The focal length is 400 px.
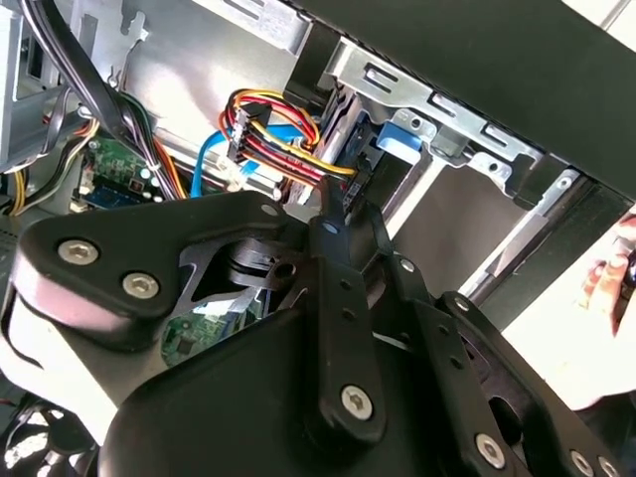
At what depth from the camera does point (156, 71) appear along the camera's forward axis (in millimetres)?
287

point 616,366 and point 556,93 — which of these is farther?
point 616,366

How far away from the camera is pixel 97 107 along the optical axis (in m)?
0.18

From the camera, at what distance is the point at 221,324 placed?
15.41 inches

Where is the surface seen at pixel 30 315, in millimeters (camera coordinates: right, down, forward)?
(-53, 15, 71)

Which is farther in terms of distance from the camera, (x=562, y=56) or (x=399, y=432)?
(x=562, y=56)

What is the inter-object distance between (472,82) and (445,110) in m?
0.01

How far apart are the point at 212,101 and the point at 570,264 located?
256 mm

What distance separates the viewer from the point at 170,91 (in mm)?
294

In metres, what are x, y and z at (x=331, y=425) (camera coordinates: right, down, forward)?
(0.002, 0.030, 0.062)

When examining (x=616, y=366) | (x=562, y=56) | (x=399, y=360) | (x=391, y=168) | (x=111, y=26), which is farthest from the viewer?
(x=616, y=366)

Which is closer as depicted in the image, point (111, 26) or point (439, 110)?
point (439, 110)

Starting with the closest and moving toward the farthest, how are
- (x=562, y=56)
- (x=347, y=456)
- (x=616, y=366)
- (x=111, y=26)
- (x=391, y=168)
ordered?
1. (x=347, y=456)
2. (x=562, y=56)
3. (x=391, y=168)
4. (x=111, y=26)
5. (x=616, y=366)

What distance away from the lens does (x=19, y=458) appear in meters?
0.31

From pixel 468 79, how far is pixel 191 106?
235 millimetres

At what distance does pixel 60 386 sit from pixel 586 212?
16.7cm

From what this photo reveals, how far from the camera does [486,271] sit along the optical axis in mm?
166

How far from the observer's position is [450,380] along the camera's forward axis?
0.265ft

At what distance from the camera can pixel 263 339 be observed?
0.08 meters

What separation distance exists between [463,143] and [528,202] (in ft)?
0.11

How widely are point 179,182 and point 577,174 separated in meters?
0.22

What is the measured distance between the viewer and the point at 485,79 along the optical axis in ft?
0.40

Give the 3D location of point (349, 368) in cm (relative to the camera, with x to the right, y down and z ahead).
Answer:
(0.6, 2.4, 7.2)
